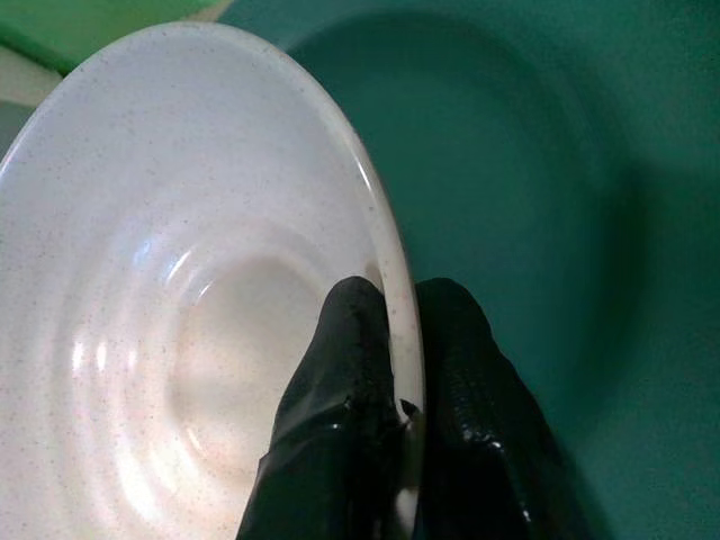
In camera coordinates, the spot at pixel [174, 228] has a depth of 5.8 inches.
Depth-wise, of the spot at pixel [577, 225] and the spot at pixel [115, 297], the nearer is the spot at pixel [577, 225].
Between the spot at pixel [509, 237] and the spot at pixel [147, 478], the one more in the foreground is the spot at pixel [509, 237].
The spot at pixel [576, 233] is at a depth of 4.3 inches.
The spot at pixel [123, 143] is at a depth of 5.4 inches.
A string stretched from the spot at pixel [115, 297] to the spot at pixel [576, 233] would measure 5.7 inches.
